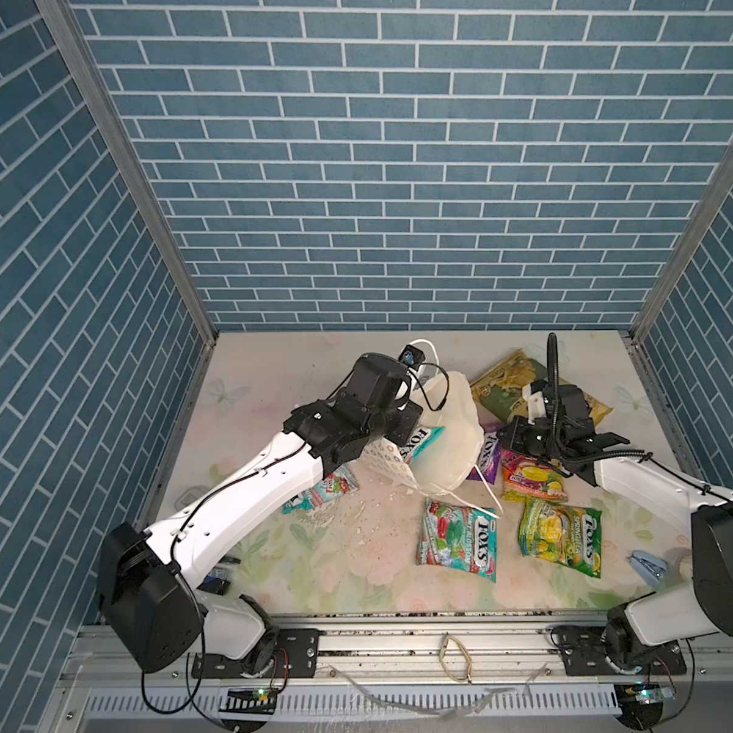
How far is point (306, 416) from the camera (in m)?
0.544
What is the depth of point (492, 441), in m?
0.909
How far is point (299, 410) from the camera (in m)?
0.547
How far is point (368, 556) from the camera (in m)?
0.859
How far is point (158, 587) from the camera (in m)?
0.391
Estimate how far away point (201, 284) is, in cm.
113.7
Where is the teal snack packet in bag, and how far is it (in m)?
(460, 537), 0.845 m
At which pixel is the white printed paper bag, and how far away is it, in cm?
(448, 467), 88.1 cm
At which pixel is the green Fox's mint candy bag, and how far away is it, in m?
(342, 482), 0.927 m
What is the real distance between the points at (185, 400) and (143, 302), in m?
0.295
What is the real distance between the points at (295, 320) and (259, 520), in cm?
84.1
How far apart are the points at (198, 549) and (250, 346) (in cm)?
87.4
